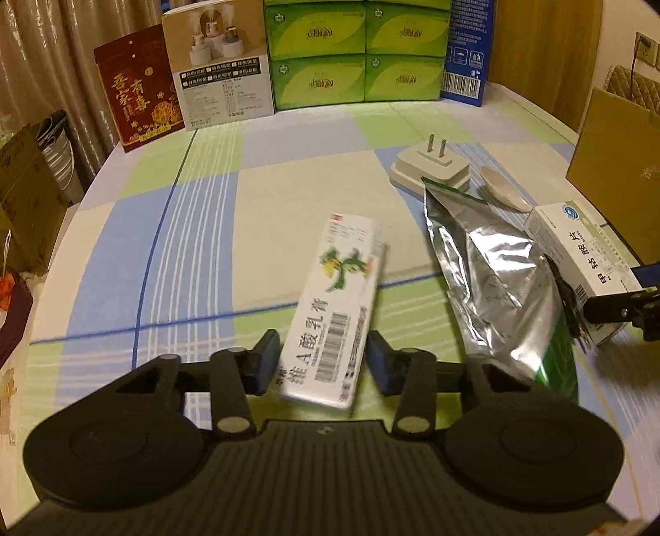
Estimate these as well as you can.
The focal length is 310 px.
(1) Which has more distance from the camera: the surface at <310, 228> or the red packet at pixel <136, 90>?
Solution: The red packet at pixel <136, 90>
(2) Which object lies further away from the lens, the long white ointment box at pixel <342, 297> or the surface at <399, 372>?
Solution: The long white ointment box at pixel <342, 297>
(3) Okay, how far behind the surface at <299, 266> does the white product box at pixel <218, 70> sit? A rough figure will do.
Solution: 0.12m
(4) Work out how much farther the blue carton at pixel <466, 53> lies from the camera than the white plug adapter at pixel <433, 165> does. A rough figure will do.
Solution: 0.12m
